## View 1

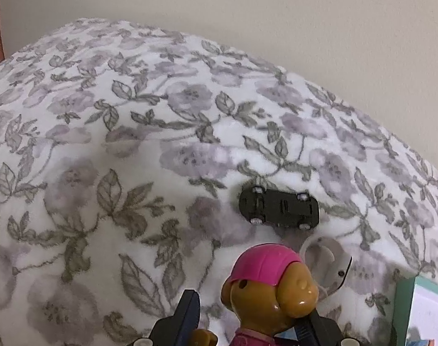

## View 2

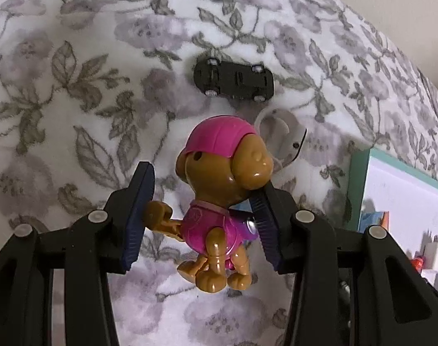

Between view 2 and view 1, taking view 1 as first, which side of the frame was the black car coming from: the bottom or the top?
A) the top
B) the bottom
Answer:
B
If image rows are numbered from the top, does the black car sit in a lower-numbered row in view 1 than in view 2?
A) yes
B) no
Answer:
B
